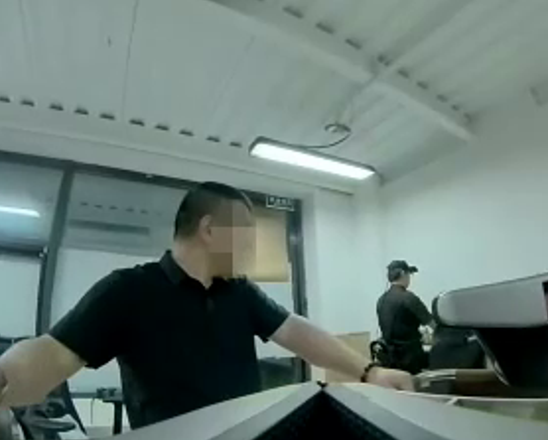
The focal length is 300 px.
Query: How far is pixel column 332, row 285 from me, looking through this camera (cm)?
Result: around 336.6 cm
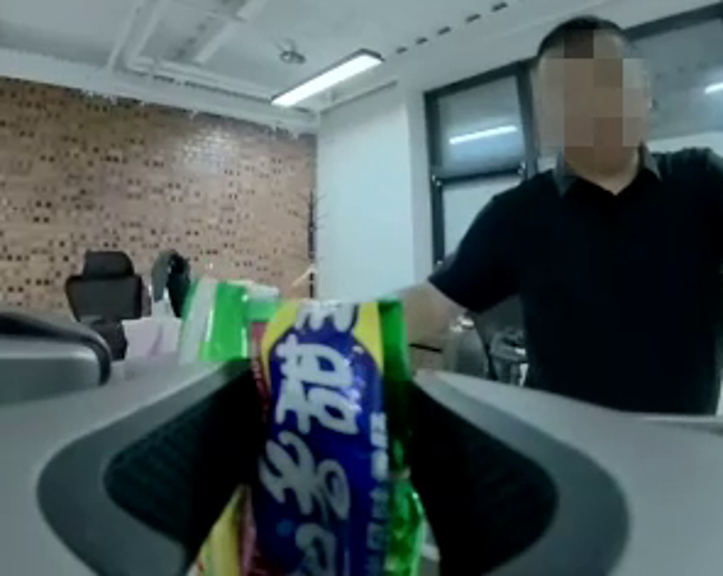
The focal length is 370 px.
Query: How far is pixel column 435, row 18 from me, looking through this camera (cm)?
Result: around 231.0 cm
